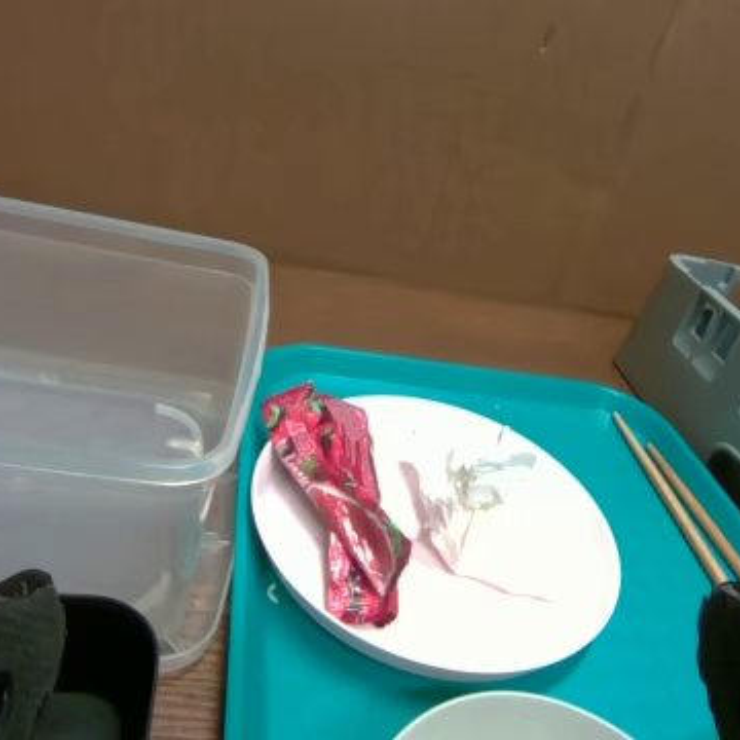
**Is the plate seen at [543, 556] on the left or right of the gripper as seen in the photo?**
right

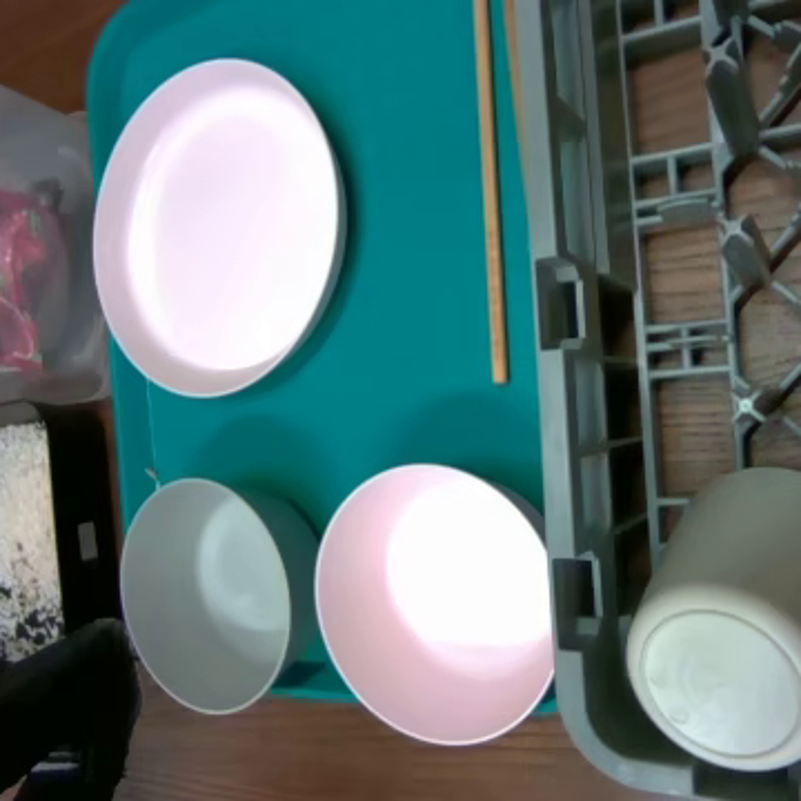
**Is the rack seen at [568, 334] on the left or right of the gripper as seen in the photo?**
right

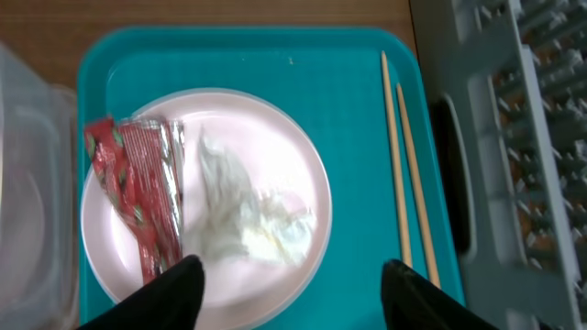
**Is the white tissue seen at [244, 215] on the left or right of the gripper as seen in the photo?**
left

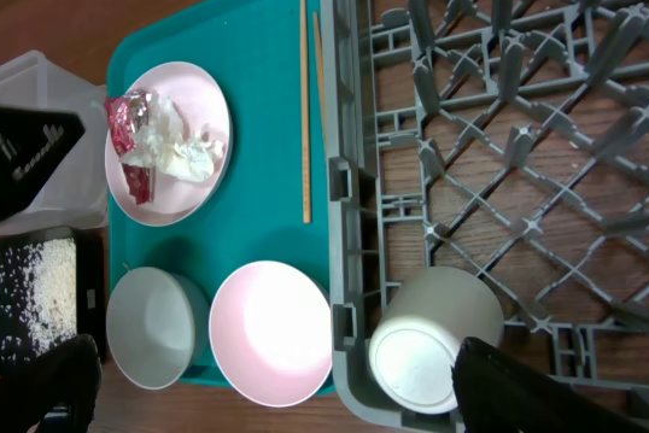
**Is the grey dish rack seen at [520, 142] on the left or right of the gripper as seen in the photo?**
right

